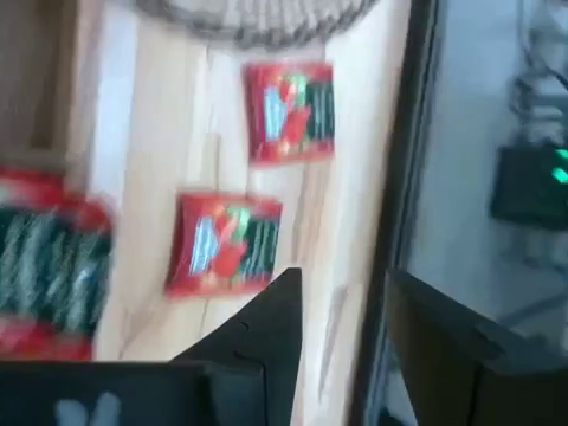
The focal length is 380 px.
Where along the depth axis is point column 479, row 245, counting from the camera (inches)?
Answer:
98.0 in.
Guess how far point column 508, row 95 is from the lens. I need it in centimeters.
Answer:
240.5 cm.
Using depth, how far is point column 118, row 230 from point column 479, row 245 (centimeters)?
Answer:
268.3 cm.
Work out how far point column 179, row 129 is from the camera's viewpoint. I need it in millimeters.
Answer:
220 mm.
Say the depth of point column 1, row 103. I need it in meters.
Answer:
0.165 m.
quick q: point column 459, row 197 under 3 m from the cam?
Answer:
Yep.
